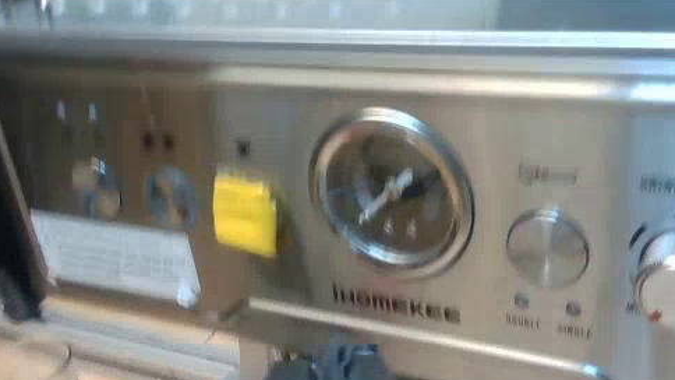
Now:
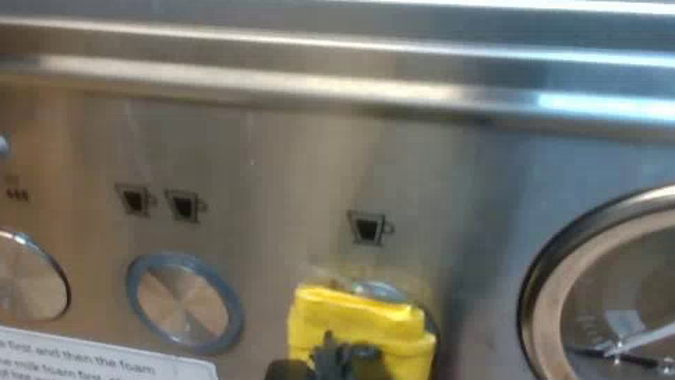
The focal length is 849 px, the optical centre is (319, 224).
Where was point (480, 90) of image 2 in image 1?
[321, 78]
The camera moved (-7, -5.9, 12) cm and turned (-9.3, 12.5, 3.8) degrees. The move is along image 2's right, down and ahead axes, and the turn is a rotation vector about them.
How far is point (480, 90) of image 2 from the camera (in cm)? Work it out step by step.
Same point in image 1: (321, 78)
Lens distortion: small
Without the rotation = (321, 78) rotated by (9.3, -12.5, -3.8) degrees = (113, -69)
Shift in x = 113 - 480 = -367 px
Pixels from centre = 113 - 319 = -206 px
Depth = (focal length * move right - pixels from centre * move ahead) / shift = (849 * (-7) - (-206) * 12) / (-367) = (-5943 - (-2472)) / (-367) = -3471 / (-367) = 9.5 cm
